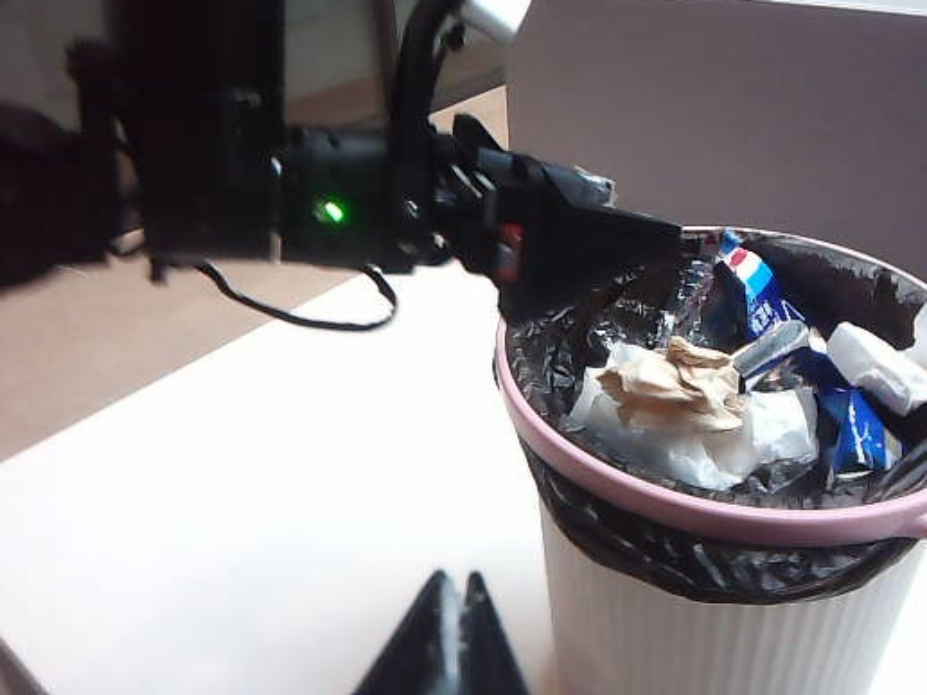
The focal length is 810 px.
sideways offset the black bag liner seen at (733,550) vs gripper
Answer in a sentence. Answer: The lateral offset of the black bag liner seen at (733,550) from the gripper fingertips is 8.5cm to the right.
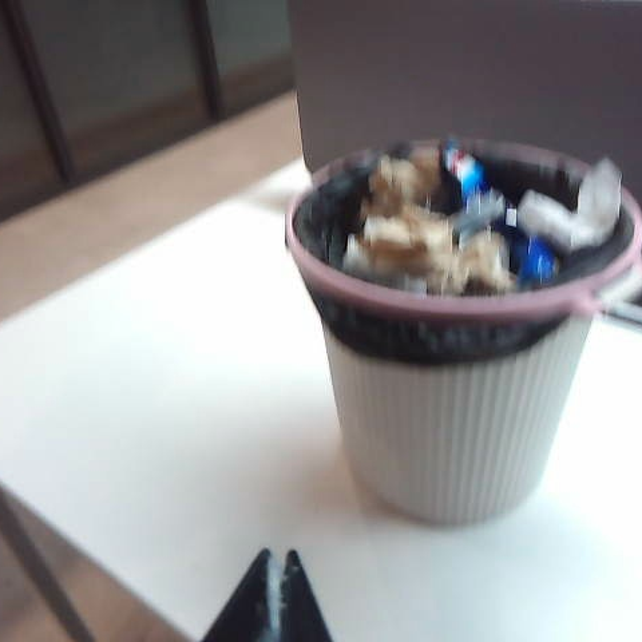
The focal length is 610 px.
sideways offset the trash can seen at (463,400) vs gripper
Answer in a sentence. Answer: The lateral offset of the trash can seen at (463,400) from the gripper fingertips is 9.3cm to the right.
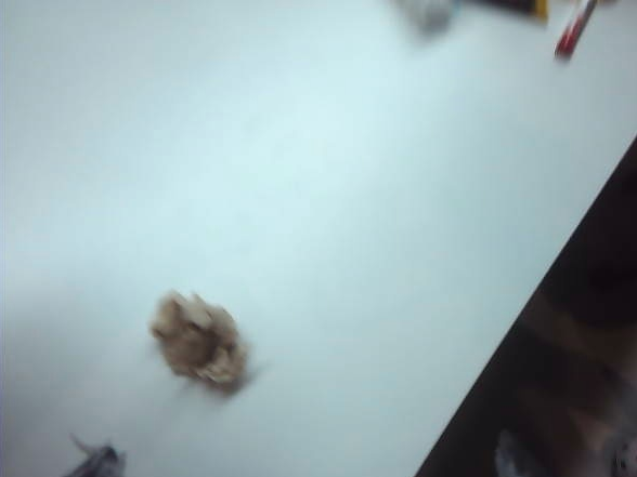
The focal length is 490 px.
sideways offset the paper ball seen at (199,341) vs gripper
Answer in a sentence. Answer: The lateral offset of the paper ball seen at (199,341) from the gripper fingertips is 8.3cm to the left.
